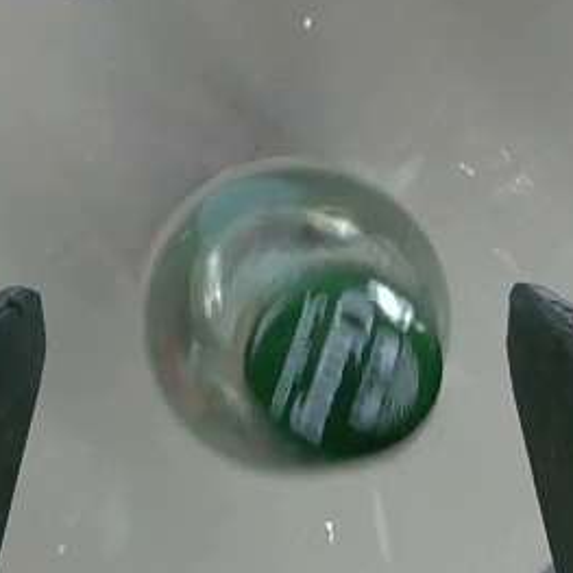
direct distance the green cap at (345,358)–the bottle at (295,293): 1.1 centimetres
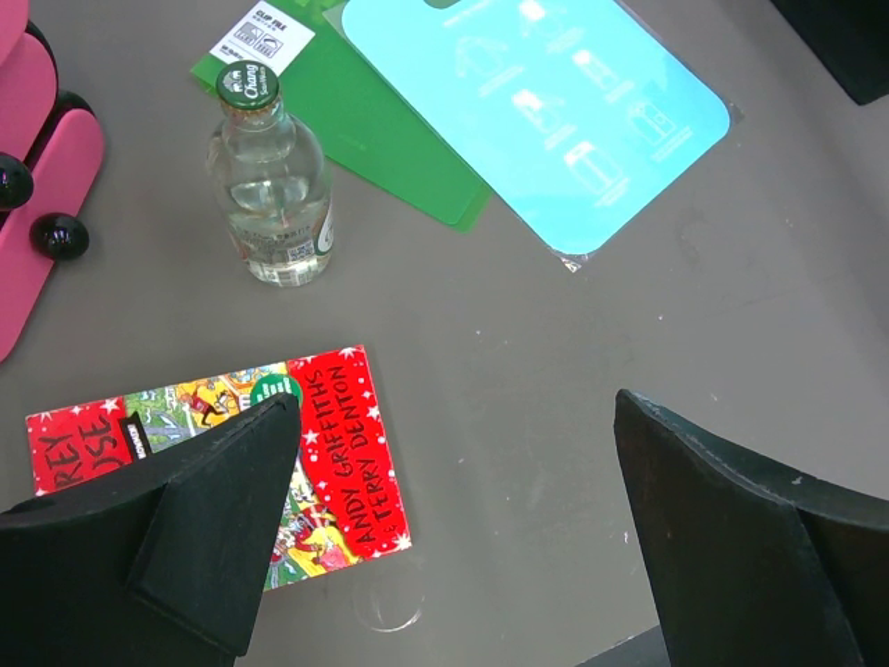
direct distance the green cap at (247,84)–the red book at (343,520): 23.8 centimetres
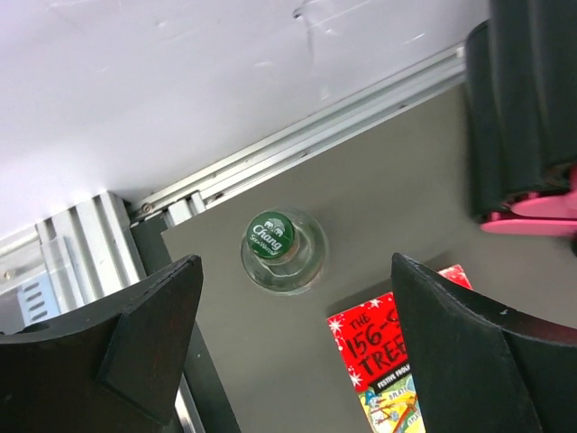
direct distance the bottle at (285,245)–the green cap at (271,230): 1.1 centimetres
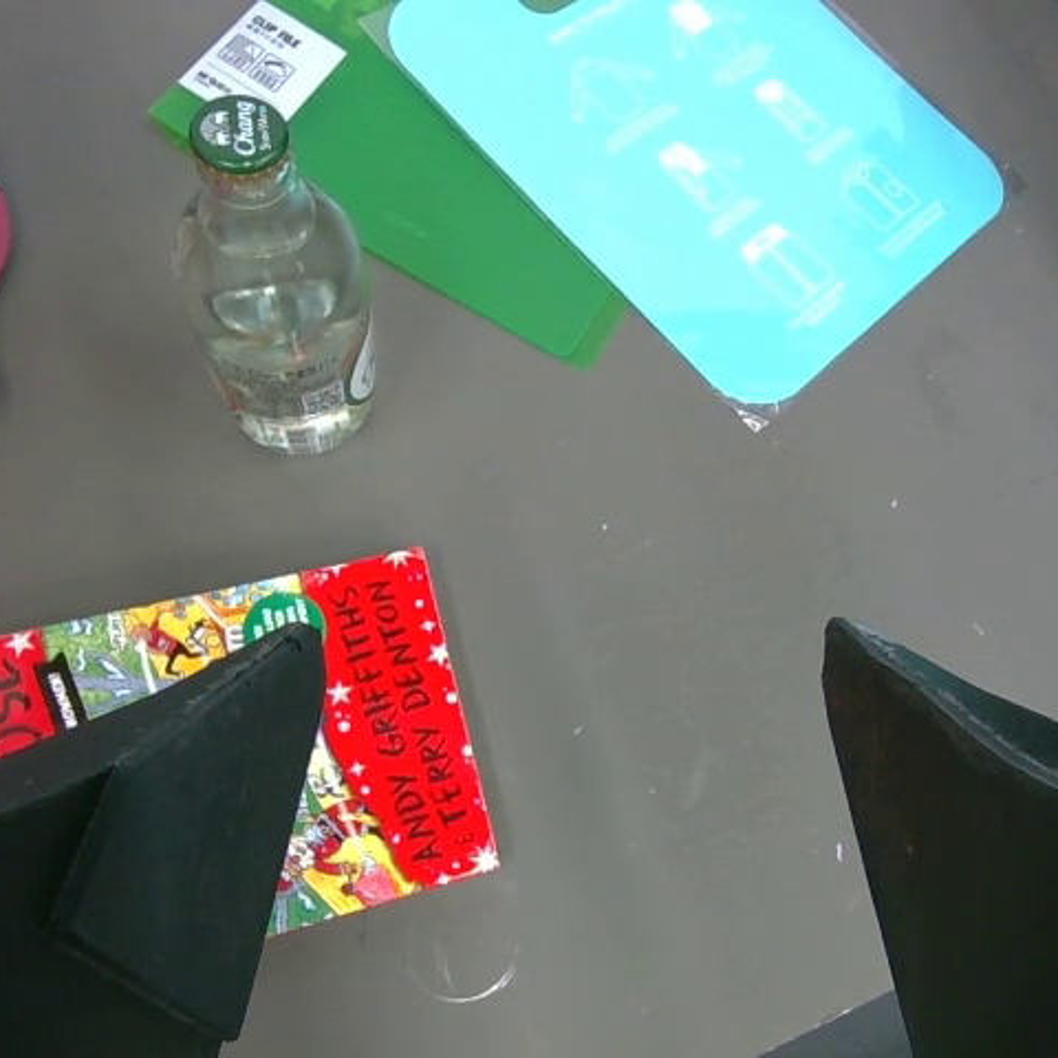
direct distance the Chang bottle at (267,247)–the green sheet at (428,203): 18.7 centimetres
